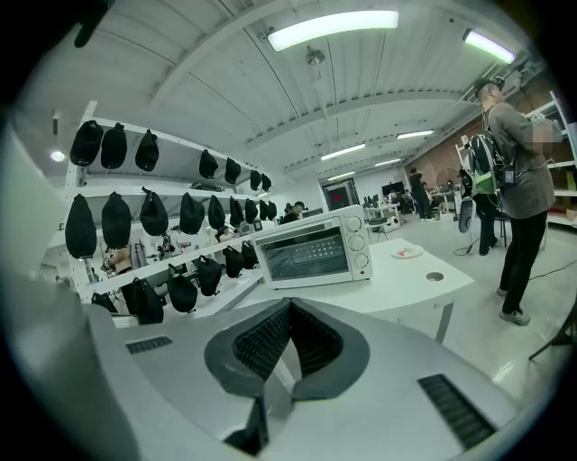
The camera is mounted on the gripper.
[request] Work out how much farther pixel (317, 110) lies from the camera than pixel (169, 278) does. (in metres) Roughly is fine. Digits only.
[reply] 1.43
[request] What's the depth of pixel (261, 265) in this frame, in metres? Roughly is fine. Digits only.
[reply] 0.55
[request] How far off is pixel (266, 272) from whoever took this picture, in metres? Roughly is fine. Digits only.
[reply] 0.55
